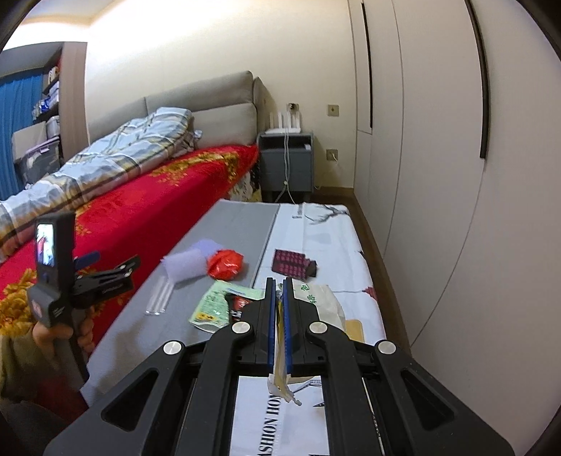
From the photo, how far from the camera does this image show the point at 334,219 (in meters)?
0.65

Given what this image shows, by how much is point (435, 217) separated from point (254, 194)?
974mm

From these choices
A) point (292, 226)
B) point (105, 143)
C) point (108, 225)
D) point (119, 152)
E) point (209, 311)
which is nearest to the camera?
point (209, 311)

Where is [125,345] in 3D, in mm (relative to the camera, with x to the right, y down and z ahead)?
(-259, 195, 262)

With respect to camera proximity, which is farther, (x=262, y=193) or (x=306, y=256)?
(x=262, y=193)

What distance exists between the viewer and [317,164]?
5.310 feet

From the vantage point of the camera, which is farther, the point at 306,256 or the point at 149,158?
the point at 149,158

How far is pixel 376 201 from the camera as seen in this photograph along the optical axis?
1001 mm

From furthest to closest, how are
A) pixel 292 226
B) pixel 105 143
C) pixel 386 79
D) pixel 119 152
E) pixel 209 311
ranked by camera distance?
pixel 105 143
pixel 119 152
pixel 386 79
pixel 292 226
pixel 209 311

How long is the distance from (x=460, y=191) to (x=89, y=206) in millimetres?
993

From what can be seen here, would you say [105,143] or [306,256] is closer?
[306,256]

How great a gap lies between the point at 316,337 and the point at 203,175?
2.618ft

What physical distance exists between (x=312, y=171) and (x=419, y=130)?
0.83 meters

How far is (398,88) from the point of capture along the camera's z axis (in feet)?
1.94

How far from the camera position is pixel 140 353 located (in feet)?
0.84

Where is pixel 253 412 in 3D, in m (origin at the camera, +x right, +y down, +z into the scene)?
(-0.032, 0.222, 0.195)

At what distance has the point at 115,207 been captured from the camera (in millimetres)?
481

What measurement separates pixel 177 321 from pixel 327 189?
5.031 ft

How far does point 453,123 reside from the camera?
329mm

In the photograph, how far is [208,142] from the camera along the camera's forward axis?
1.28 m

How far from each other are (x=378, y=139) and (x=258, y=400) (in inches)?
42.99

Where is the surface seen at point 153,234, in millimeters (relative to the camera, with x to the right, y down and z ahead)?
(-310, 14, 475)

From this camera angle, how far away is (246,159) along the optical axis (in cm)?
116.1
